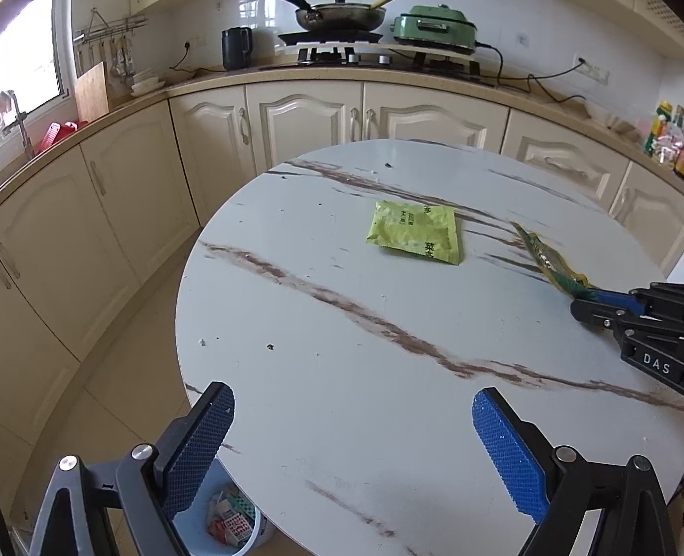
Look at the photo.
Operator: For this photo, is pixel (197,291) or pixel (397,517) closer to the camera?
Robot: pixel (397,517)
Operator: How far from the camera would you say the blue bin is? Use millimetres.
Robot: 530 millimetres
